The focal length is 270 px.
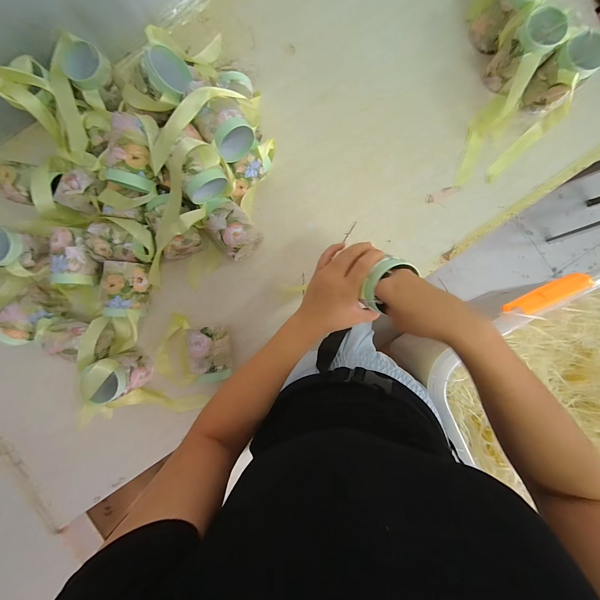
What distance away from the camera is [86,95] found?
1.493 feet

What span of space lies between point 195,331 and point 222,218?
0.655ft

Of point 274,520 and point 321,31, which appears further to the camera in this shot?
point 321,31

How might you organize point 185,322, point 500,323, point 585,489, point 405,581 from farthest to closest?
point 185,322
point 500,323
point 405,581
point 585,489

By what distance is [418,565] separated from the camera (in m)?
0.265

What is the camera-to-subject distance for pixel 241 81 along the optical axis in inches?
18.22

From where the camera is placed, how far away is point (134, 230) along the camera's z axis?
1.484 ft

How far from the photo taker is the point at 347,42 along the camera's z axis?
52.1cm

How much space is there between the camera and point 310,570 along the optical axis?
265 mm

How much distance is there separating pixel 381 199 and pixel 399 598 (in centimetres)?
55.9

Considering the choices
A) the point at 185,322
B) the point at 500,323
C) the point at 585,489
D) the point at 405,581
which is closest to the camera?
the point at 585,489

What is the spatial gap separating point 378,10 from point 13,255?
794 millimetres

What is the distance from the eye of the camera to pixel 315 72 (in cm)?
53.3

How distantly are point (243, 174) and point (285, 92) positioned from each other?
216mm

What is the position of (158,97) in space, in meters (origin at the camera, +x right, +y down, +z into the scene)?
(-0.211, -0.301, 0.398)

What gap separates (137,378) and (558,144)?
2.994 feet

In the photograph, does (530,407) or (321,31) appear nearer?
(530,407)

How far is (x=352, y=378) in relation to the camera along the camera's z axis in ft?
1.173

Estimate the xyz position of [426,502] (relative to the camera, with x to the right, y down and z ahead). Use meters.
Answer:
(0.136, 0.217, 0.287)

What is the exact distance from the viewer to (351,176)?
529mm

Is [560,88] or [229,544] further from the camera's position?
[560,88]

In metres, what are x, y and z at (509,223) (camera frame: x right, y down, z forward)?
(0.911, -0.333, 1.166)

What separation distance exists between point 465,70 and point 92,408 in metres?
0.983
